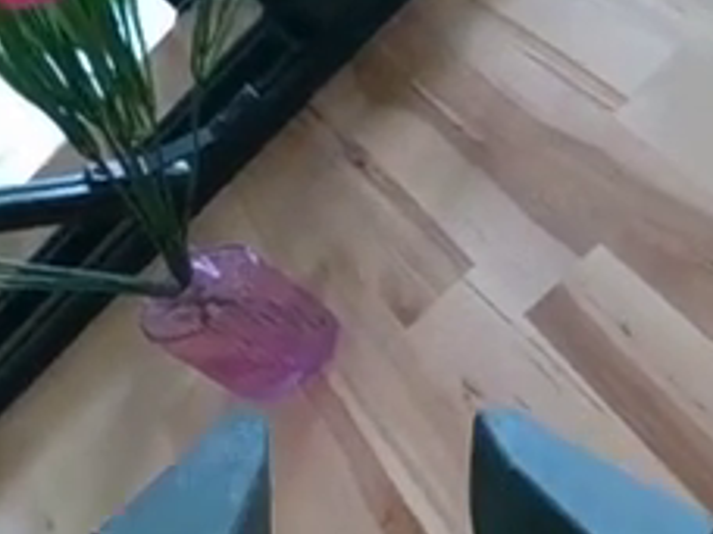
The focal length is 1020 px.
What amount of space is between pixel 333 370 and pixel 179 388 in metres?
0.10

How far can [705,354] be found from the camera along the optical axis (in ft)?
1.26

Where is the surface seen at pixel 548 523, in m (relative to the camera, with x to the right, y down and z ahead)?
(0.015, 0.020, 0.082)

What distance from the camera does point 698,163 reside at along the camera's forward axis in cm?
42.6

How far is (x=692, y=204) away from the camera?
417 mm

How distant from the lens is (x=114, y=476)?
53.7cm

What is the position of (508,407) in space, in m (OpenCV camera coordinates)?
(0.061, 0.058, 0.421)

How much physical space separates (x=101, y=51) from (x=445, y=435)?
21.1cm

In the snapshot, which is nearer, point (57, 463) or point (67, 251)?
point (57, 463)

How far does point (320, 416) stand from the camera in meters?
0.47

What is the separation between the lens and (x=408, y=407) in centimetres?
44.9

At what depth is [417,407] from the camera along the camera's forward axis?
1.466 ft

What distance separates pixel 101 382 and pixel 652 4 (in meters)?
0.36

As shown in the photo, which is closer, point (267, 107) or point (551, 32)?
point (551, 32)

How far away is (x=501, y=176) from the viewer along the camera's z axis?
48.4cm

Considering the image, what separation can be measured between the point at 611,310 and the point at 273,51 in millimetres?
283

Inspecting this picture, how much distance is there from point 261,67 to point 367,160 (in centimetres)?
10.8

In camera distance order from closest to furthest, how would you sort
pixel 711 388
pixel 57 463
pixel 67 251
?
pixel 711 388
pixel 57 463
pixel 67 251

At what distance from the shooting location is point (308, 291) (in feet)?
1.71

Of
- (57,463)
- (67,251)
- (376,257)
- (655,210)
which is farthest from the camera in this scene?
(67,251)

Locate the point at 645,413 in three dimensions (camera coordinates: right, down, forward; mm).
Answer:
(107, 55, 385)

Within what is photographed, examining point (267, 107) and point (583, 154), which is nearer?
point (583, 154)

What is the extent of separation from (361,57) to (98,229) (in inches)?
7.60
